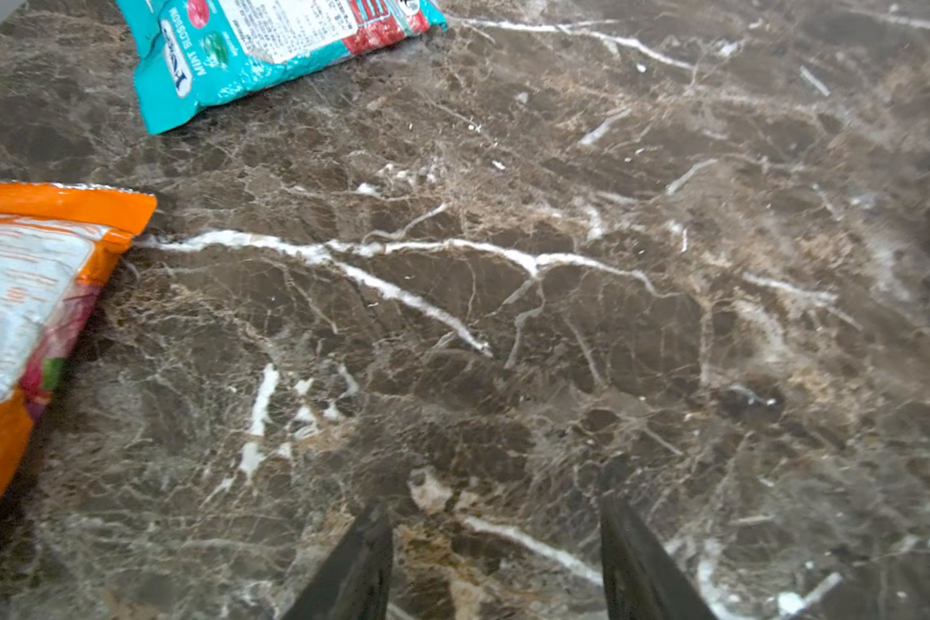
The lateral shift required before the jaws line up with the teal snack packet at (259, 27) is 12 cm to the left.
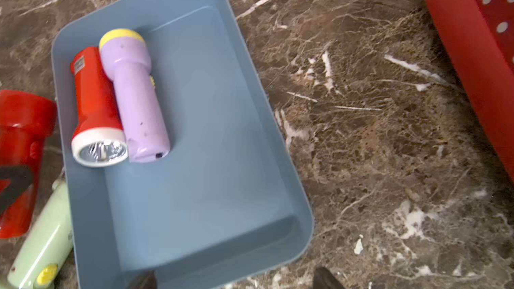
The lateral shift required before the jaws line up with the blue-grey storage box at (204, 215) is 3 cm to the left.
